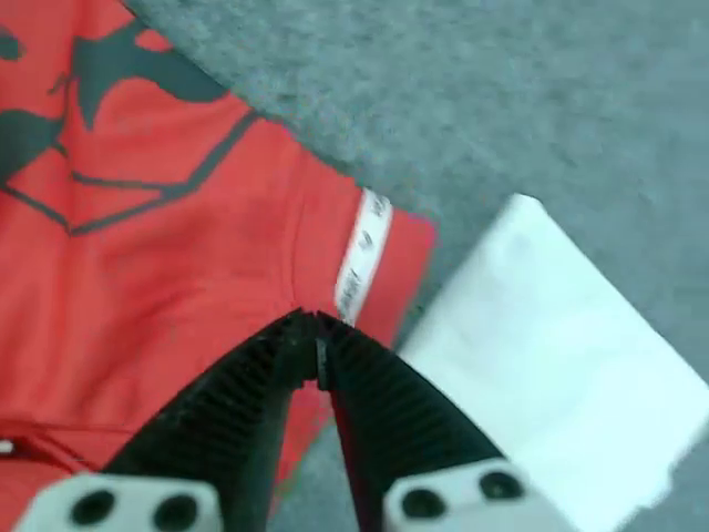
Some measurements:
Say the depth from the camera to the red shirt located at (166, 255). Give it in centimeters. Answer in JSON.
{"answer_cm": 18.2}
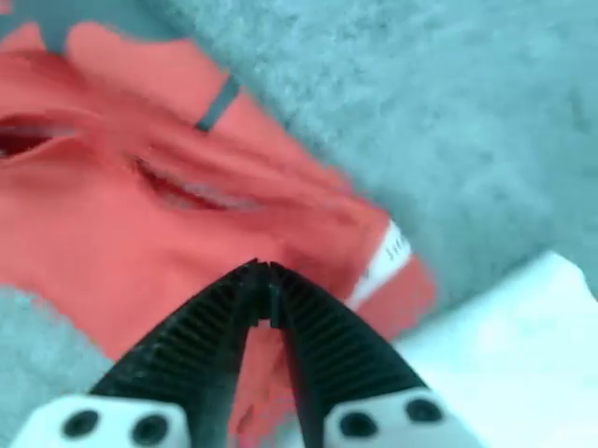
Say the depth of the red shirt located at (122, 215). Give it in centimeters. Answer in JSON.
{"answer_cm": 13.2}
